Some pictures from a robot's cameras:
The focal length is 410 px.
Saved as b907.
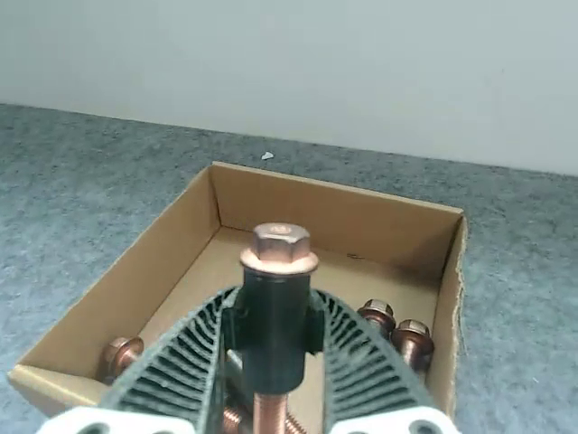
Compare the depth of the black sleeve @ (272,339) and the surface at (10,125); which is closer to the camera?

The black sleeve @ (272,339)

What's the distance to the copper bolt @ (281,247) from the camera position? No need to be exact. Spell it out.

Ten centimetres

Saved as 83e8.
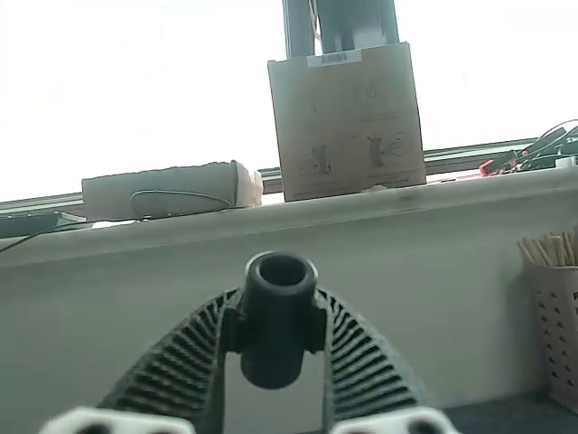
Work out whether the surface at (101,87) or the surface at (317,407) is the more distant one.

The surface at (101,87)

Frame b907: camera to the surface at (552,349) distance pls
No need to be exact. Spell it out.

Twenty-one centimetres

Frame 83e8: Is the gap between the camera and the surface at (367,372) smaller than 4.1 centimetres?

No

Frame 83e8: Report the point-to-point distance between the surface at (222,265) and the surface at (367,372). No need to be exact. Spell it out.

Forty centimetres

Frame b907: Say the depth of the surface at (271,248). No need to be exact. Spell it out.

Ten centimetres

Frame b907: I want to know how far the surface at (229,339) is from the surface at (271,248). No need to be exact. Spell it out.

Three centimetres

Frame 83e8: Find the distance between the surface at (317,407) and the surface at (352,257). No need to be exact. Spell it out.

Eighteen centimetres

